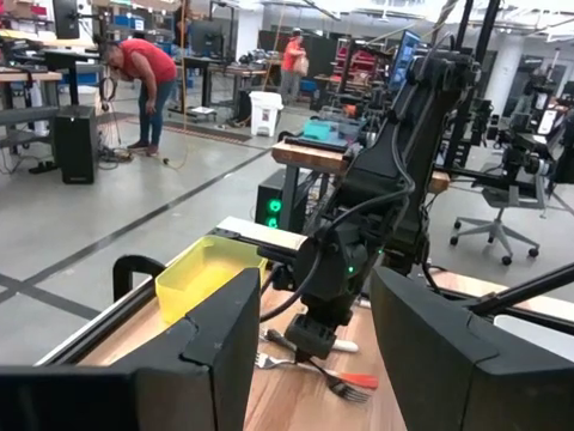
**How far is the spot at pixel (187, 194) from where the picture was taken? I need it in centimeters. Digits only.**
338.0

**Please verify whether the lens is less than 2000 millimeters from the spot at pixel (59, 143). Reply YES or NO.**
NO

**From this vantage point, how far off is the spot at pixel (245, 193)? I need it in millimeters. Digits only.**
3576

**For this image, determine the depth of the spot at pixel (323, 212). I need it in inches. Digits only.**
18.9

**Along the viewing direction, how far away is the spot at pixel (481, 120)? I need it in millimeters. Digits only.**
2280

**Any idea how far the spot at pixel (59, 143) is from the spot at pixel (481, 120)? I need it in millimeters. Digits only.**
3184

